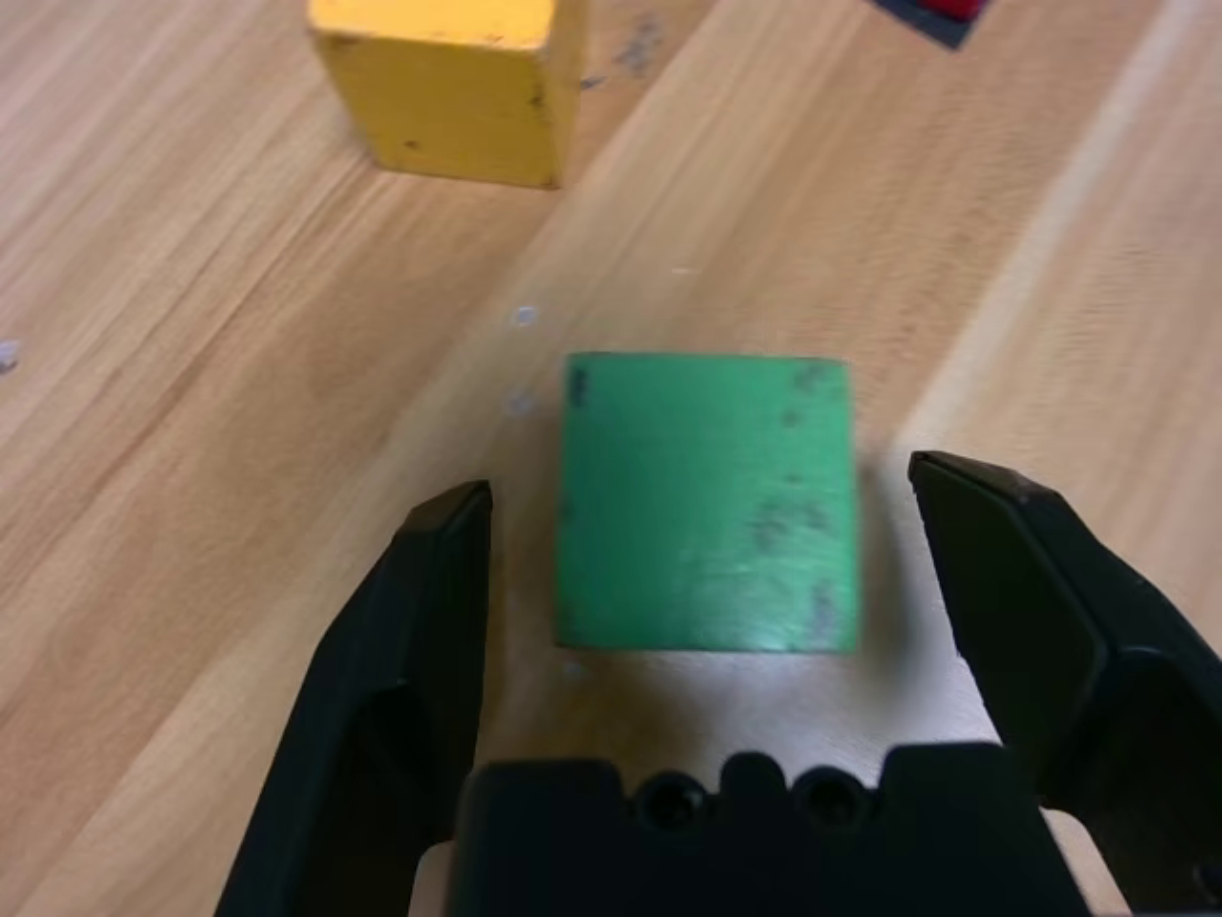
- width of the green cube near (709, 501)?
- To fit around the green cube near (709, 501), the fingers should spread 4.2 centimetres.
- distance the yellow cube near (455, 79) and the green cube near (709, 501)
- Taking depth into account, the yellow cube near (455, 79) and the green cube near (709, 501) are 8.1 centimetres apart.
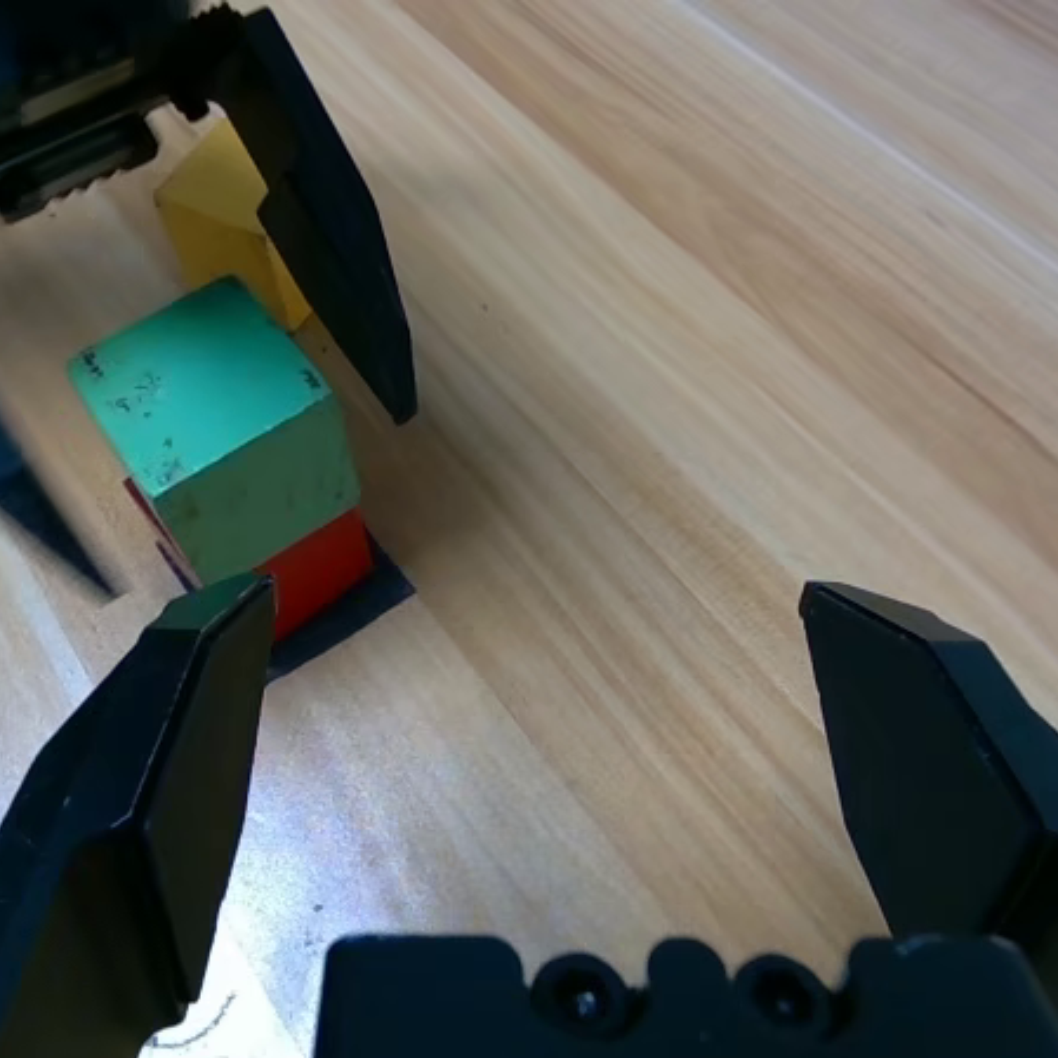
- width of the green block near (217, 425)?
- To fit around the green block near (217, 425), the fingers should spread 4.3 centimetres.
- distance the green block near (217, 425) and the red block near (314, 573)
- Taking depth into account, the green block near (217, 425) and the red block near (314, 573) are 5.7 centimetres apart.
